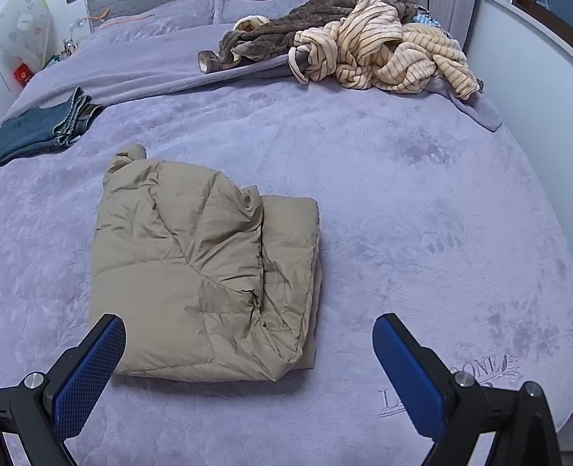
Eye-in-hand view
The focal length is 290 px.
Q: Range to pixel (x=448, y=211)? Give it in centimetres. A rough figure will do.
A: 48
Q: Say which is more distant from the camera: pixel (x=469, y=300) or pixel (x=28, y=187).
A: pixel (x=28, y=187)
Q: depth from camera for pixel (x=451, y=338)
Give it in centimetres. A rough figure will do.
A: 35
